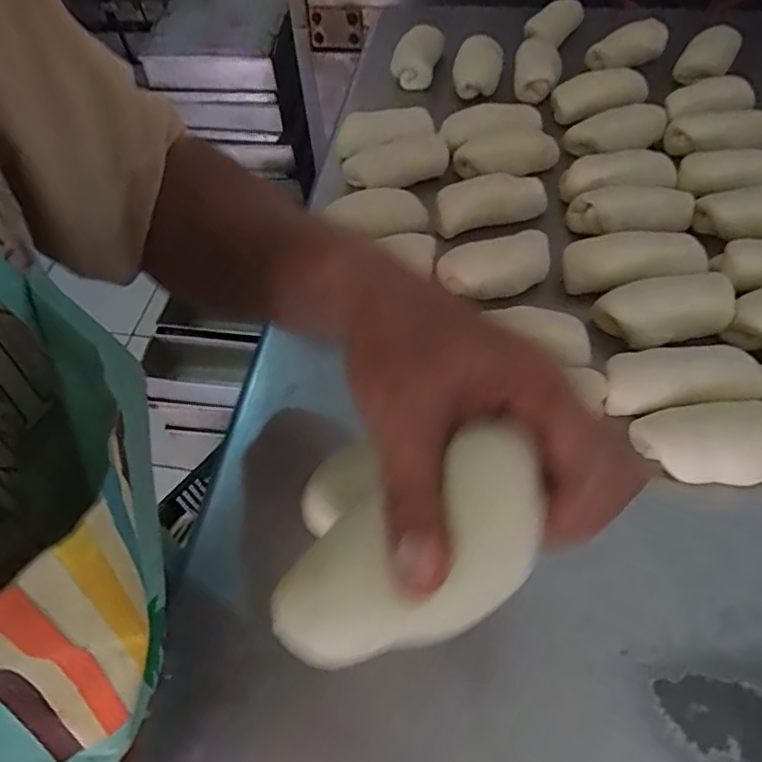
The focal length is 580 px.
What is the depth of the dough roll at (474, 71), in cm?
74.8
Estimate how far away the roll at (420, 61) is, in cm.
78.5
